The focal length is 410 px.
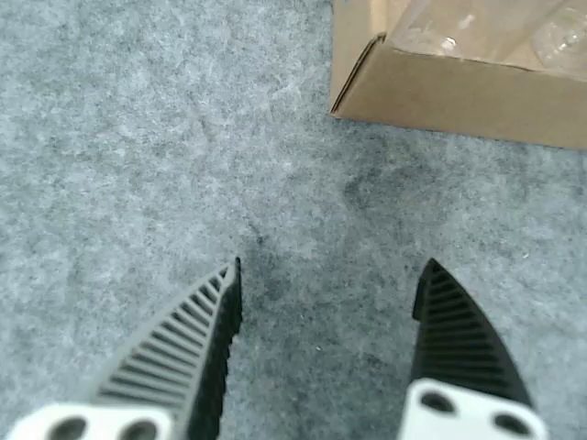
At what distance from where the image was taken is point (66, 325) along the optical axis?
15.0cm

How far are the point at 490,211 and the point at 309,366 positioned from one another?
0.322 feet

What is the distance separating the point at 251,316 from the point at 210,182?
5.4 cm

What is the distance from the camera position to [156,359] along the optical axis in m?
0.09

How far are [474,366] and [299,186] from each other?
0.10 meters

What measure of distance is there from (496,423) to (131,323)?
0.405 ft

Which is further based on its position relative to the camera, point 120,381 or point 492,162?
point 492,162

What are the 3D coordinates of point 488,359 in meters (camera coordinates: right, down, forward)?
(0.041, 0.028, 0.087)

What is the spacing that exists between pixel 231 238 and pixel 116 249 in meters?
0.04

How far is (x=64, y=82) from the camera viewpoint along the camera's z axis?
0.16m

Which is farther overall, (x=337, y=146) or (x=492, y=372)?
(x=337, y=146)

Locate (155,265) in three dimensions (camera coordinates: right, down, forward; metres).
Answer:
(-0.051, 0.015, 0.156)

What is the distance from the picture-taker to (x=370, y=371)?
158 mm

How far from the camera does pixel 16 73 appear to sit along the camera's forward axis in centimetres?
16.3

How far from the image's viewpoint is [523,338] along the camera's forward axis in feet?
0.55

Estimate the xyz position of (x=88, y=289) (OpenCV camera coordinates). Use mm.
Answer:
(-75, 24, 153)

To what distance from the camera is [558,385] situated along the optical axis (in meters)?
0.16

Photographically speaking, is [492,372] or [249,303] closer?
[492,372]

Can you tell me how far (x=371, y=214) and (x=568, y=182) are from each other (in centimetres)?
9.1

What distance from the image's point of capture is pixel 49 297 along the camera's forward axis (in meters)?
0.15

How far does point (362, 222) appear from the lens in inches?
6.57
